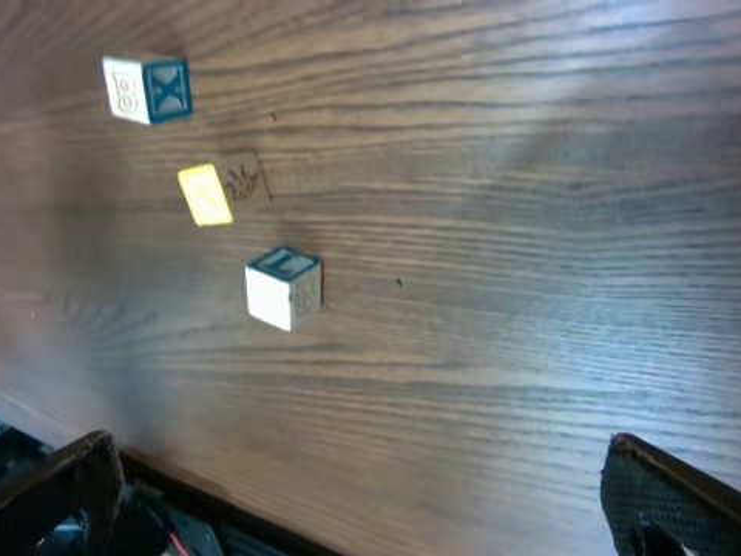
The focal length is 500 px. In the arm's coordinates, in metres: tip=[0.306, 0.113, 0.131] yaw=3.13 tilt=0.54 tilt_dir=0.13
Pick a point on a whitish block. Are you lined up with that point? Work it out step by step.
Whitish block: at (286, 271)
Where the gripper would land: (539, 218)
Gap right in the image ≈ -0.116 m
Gap up in the image ≈ -0.048 m
Image right, in the arm's axes = (cos(yaw), sin(yaw)) = (cos(3.13), sin(3.13)) = (-1.000, 0.012)
Image up, in the arm's axes = (-sin(yaw), cos(yaw)) = (-0.012, -1.000)
Move = gap right × image right + gap up × image up = -0.116 × (-1.000, 0.012) + (-0.048) × (-0.012, -1.000) = (0.117, 0.047) m
New position = tip + move = (0.306, 0.113) + (0.117, 0.047) = (0.423, 0.160) m
Length of the move = √(0.117² + 0.047²) = 0.126 m
Lined up (within 0.02 m)? 0.126 ≥ 0.02, so no
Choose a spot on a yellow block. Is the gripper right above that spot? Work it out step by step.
Yellow block: at (199, 178)
Where the gripper would land: (539, 218)
Gap right in the image ≈ -0.161 m
Gap up in the image ≈ -0.003 m
Image right, in the arm's axes = (cos(yaw), sin(yaw)) = (cos(3.13), sin(3.13)) = (-1.000, 0.012)
Image up, in the arm's axes = (-sin(yaw), cos(yaw)) = (-0.012, -1.000)
Move = gap right × image right + gap up × image up = -0.161 × (-1.000, 0.012) + (-0.003) × (-0.012, -1.000) = (0.161, 0.001) m
New position = tip + move = (0.306, 0.113) + (0.161, 0.001) = (0.467, 0.114) m
Length of the move = √(0.161² + 0.001²) = 0.161 m
Lined up (within 0.02 m)? 0.161 ≥ 0.02, so no
